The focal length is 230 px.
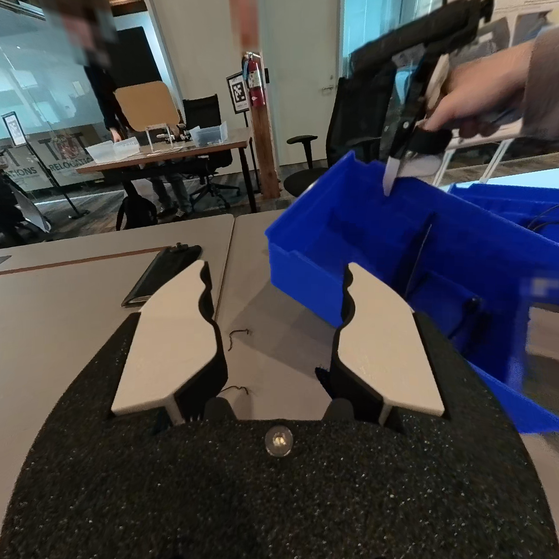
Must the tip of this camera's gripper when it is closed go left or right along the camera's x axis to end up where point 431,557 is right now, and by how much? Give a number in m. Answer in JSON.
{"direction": "right", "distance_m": 0.024}

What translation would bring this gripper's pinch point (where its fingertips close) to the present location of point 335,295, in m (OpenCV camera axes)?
(0.059, 0.026, 0.098)

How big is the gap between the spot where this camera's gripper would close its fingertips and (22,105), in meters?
5.161

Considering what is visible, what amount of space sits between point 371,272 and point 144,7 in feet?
13.977

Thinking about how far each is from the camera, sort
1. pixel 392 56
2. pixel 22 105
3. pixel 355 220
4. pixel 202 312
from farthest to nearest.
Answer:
pixel 22 105, pixel 355 220, pixel 392 56, pixel 202 312

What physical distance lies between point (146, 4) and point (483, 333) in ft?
13.787

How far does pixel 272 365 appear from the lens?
0.335 meters

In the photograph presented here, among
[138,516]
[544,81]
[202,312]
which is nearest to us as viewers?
[138,516]

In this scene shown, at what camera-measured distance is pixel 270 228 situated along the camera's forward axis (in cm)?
24.7

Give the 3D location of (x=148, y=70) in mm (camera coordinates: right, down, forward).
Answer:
(-779, -1242, 1397)

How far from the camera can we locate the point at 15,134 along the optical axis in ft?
8.404

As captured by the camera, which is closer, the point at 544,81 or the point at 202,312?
the point at 202,312

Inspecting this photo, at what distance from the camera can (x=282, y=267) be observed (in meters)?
0.262

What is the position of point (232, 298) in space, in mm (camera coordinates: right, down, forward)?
(-91, 37, 453)

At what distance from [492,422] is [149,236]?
0.798 metres

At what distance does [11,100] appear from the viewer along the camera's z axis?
3.123 meters

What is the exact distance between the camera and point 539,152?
2.780 metres

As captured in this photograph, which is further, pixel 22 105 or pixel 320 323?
pixel 22 105

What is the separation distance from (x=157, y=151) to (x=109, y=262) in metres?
1.442

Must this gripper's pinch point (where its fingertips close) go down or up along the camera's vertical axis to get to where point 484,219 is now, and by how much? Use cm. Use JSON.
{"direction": "up", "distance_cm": 6.3}

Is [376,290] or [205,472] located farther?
[376,290]

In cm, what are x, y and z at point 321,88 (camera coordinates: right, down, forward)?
(57.9, -260.6, 320.8)

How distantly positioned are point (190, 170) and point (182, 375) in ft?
6.298

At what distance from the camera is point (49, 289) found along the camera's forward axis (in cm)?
54.9

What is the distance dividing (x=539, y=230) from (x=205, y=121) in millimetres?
2955

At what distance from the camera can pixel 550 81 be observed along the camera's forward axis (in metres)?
0.199

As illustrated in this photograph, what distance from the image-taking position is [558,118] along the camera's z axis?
209mm
